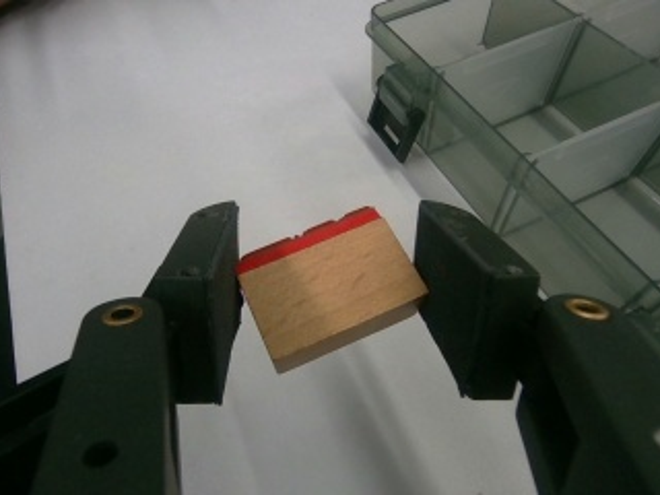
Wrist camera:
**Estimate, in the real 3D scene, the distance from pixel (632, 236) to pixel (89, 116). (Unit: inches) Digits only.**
9.6

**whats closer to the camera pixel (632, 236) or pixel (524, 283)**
pixel (524, 283)

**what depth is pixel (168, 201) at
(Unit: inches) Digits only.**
7.4

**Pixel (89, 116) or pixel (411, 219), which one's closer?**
pixel (411, 219)

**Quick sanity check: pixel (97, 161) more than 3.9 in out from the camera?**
yes

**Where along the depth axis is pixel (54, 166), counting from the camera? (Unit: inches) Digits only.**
8.0

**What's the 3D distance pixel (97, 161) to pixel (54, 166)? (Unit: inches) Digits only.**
0.8

